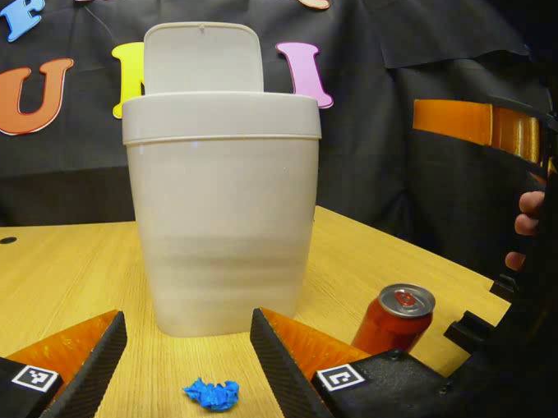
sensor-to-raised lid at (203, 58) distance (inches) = 12.9
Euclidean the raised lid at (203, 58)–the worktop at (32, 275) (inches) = 20.0
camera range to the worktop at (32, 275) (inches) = 11.3
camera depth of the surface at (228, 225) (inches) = 8.9
